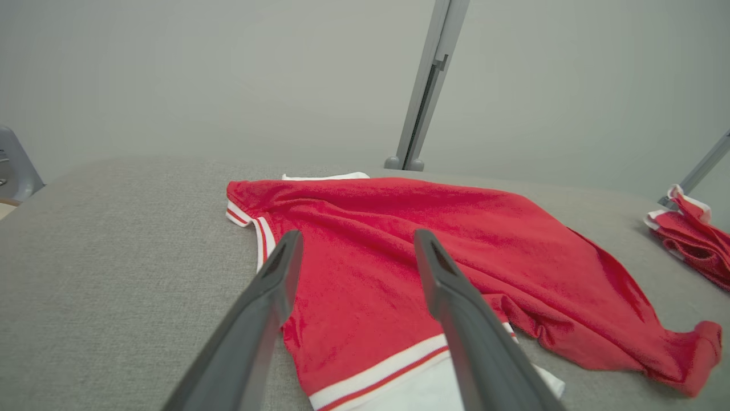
the depth at the point at (589,248), in mm?
The range from the camera to the point at (589,248) is 291 mm.
Say which is nearer to the lens: the point at (278,383) or the point at (588,49).
Of the point at (588,49) and the point at (278,383), the one nearer the lens is the point at (278,383).
Could you tell me how far apart the point at (278,383) and the point at (382,15) really are, in mm?
The point at (382,15) lies at a distance from the point at (278,383) of about 661 mm.
Find the real distance, not the image one, between the point at (589,248) and the point at (588,49). (Unit: mm)
The estimated distance from the point at (588,49) to the point at (589,248) is 630 mm.
Estimate the real-world distance between the point at (297,96) and the point at (215,292). (Unit: mm)
Going straight from the point at (297,96) to the point at (215,292) covers 552 mm.
Range to the point at (418,324), in mm?
The camera is separated from the point at (418,324) by 214 mm.
The point at (215,292) is how far from the camera, in mm?
The camera sees the point at (215,292) at a depth of 219 mm.
